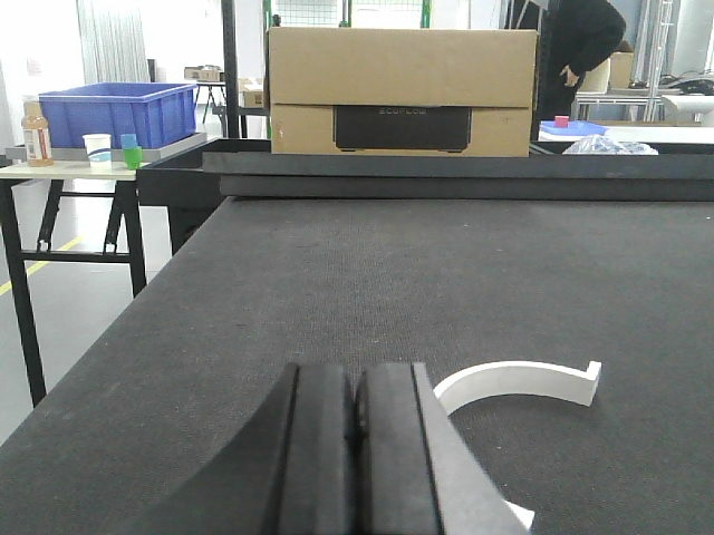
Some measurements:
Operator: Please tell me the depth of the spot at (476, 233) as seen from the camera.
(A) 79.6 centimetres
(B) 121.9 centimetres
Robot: A
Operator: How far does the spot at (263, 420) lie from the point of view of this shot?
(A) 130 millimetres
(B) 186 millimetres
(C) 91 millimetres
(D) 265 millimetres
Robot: C
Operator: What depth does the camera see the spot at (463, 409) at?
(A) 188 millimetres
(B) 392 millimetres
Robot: B
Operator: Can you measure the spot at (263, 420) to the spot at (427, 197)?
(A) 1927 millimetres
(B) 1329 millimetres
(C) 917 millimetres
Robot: C
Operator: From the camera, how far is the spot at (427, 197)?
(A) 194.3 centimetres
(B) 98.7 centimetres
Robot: B
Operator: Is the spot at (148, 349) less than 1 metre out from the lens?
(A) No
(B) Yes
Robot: B
